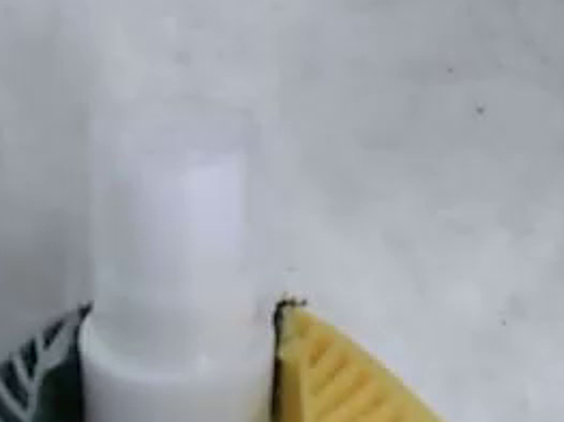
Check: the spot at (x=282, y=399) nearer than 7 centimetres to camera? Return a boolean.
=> False
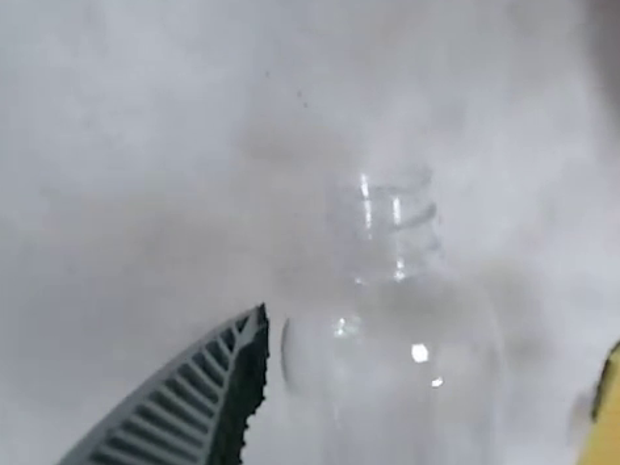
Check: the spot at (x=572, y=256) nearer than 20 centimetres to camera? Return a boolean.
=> True
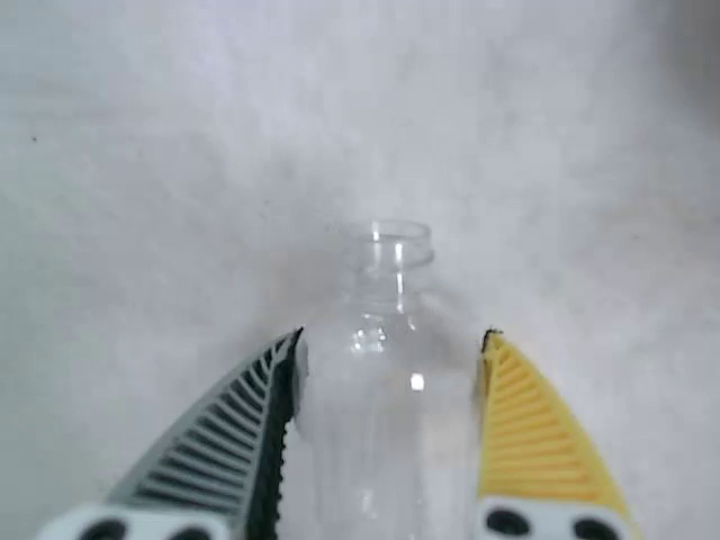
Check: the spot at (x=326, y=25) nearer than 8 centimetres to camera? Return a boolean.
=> False
